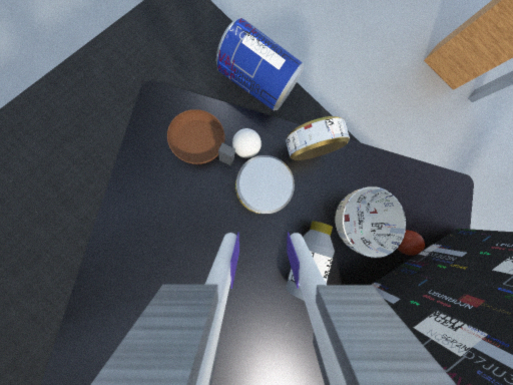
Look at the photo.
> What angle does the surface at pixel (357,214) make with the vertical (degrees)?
90
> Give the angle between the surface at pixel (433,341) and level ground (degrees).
90
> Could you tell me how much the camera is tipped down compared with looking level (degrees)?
80
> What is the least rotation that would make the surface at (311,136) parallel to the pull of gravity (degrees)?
54
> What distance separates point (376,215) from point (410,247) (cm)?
6.5
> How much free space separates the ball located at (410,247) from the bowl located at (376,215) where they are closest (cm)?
2.2
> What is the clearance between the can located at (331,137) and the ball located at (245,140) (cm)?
3.7
